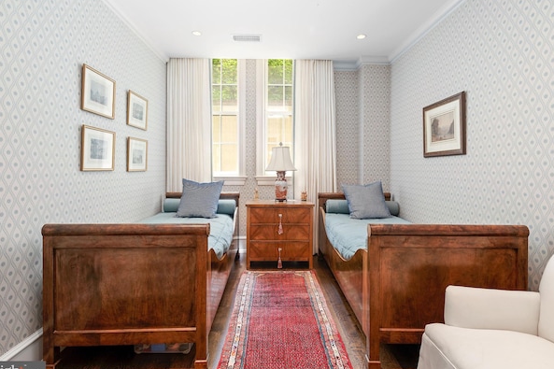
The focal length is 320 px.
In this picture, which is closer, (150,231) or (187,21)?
(150,231)

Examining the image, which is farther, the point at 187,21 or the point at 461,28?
the point at 187,21

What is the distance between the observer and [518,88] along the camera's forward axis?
6.86 feet

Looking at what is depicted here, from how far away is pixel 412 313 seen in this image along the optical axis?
1.83 m

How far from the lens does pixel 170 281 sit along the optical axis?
183 centimetres

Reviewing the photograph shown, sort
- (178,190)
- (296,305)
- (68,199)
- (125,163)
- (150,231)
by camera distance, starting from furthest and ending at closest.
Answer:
(178,190) > (125,163) > (296,305) > (68,199) > (150,231)

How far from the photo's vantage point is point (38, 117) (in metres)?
1.99

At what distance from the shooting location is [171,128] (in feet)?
14.2

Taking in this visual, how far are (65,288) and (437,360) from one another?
1.91 metres

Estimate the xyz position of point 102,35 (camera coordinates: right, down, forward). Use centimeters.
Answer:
(-147, -125, 273)

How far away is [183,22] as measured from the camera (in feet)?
10.9

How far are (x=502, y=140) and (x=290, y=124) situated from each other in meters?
2.80

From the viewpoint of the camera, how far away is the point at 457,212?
2782 millimetres

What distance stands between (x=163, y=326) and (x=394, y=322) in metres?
1.31

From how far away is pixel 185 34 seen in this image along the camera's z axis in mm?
3579

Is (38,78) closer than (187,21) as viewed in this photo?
Yes

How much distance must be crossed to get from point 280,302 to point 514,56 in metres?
2.51

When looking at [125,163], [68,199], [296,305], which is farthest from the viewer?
[125,163]

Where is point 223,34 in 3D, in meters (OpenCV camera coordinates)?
(-0.59, -1.66, 3.57)

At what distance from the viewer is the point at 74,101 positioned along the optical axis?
2351 millimetres

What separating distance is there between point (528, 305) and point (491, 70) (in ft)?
5.58

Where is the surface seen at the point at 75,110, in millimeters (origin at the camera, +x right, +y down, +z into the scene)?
(-1470, -538, 2367)

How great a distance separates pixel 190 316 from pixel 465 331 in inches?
55.1
